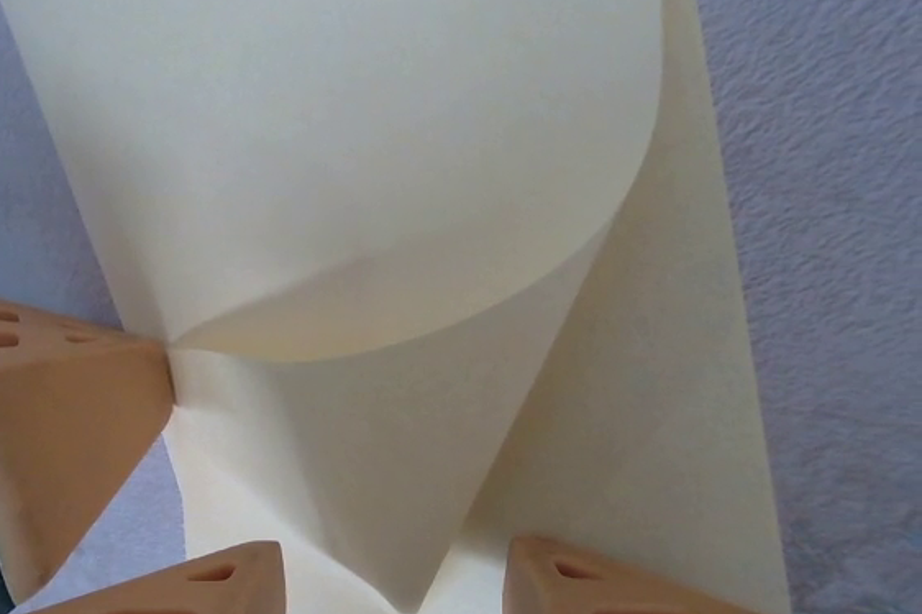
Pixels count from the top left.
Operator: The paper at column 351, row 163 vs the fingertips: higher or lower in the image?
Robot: The paper at column 351, row 163 is higher in the image.
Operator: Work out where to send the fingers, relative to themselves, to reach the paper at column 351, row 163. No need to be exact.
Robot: From the current fingertip position, the paper at column 351, row 163 is reached by moving 1 cm left, 5 cm up and 2 cm forward.
